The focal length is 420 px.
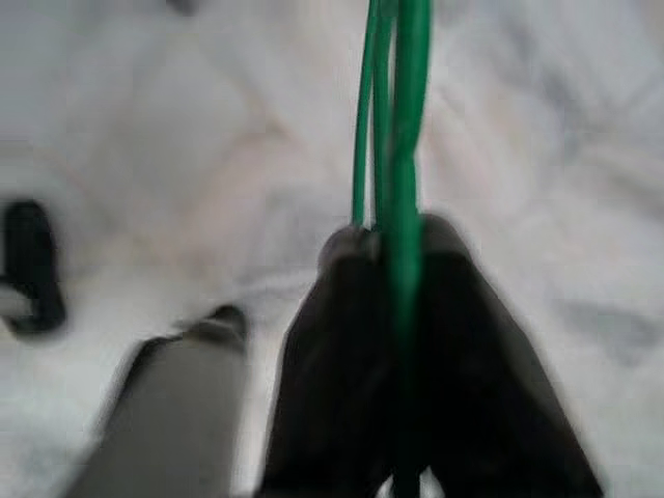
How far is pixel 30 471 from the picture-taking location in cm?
56.6

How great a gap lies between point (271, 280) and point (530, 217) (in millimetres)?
415

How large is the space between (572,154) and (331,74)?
0.411 m

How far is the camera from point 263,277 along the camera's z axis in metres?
0.601

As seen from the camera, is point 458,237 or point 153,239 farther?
point 153,239

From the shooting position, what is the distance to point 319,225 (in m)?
0.611

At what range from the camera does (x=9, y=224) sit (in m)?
0.550

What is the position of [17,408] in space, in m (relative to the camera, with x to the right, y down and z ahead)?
(-0.425, 0.225, 0.561)

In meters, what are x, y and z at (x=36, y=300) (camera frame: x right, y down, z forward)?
(-0.396, 0.079, 0.556)

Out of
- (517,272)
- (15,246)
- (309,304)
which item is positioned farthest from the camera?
(517,272)

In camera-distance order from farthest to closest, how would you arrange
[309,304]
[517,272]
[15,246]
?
[517,272], [15,246], [309,304]

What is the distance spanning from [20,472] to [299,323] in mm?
715

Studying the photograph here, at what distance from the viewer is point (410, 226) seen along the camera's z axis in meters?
0.071

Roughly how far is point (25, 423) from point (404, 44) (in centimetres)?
71.1

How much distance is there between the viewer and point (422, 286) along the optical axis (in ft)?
0.224

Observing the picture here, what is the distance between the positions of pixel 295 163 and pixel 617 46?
1.933ft

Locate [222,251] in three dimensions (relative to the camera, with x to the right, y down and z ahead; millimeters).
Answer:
(-157, 14, 595)

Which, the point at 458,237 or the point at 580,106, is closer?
the point at 458,237

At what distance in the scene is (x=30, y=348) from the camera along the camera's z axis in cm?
56.0

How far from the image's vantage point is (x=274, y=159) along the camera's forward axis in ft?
1.972

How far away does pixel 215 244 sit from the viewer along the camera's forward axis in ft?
1.946

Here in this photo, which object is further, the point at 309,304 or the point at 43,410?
the point at 43,410

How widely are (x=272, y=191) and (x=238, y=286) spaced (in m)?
0.145
